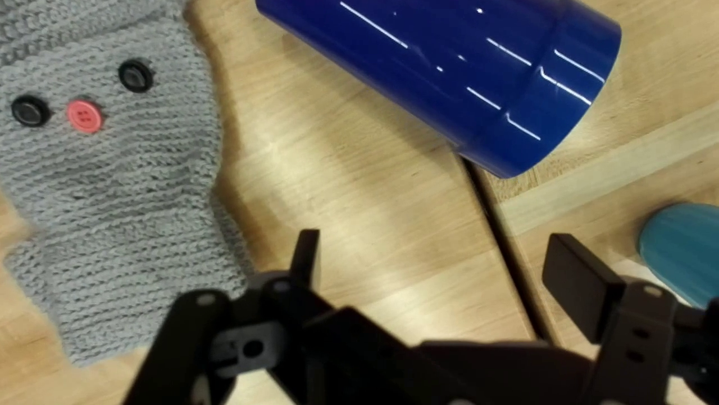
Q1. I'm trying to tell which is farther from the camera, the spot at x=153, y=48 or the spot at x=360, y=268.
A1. the spot at x=360, y=268

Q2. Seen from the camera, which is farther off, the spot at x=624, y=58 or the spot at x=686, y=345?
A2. the spot at x=624, y=58

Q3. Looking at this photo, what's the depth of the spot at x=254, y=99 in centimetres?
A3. 25.4 centimeters

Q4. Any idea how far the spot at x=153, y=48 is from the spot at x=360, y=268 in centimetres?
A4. 18.4 centimeters

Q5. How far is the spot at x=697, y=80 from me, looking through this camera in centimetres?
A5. 25.4 centimeters

